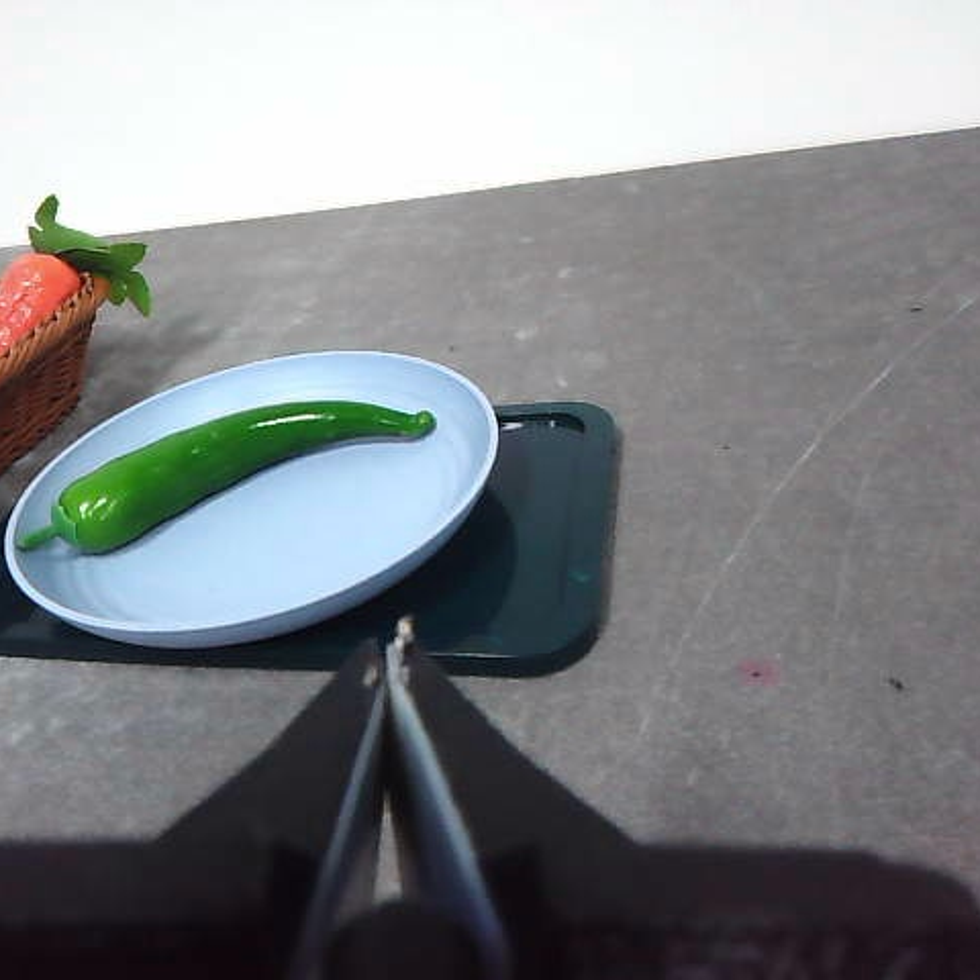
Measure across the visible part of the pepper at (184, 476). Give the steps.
Real span ~ 15.8 cm
Endpoints: (20, 537), (380, 404)
Span in the image = sqrt((380 - 20)**2 + (537 - 404)**2) = 384 px
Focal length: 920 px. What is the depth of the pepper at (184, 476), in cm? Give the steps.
Depth = focal length * real span / span in the image = 920 * 15.8 / 384 = 37.9 cm
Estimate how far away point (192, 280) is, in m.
0.68
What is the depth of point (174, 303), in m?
0.64
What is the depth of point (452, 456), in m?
0.38
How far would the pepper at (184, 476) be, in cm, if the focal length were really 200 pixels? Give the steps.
Depth = focal length * real span / span in the image = 200 * 15.8 / 384 = 8.2 cm
